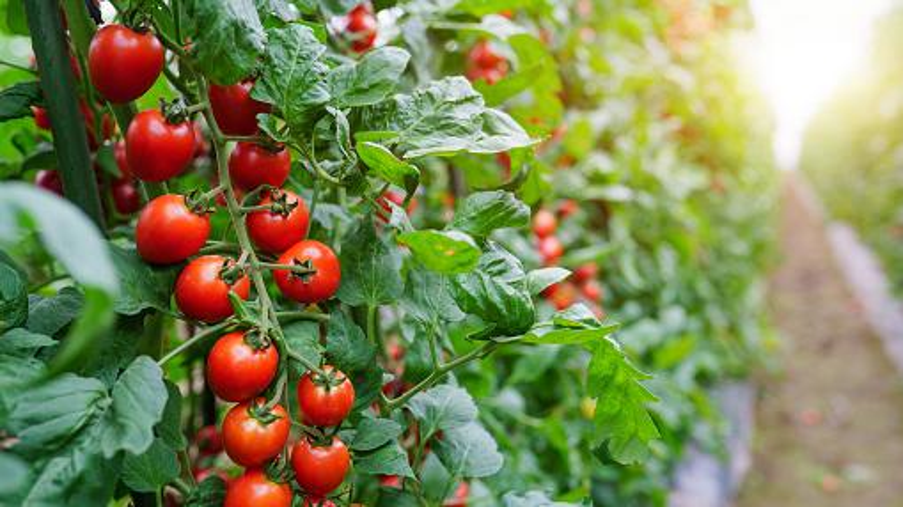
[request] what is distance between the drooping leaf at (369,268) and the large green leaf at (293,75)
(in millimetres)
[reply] 117
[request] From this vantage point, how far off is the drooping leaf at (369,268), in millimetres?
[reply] 644
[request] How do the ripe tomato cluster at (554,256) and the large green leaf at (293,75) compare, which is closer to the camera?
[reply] large green leaf
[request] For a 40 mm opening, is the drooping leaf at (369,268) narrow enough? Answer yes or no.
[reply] yes
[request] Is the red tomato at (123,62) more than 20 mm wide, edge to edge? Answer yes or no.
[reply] yes
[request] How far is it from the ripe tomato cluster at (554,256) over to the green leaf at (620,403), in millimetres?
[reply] 557
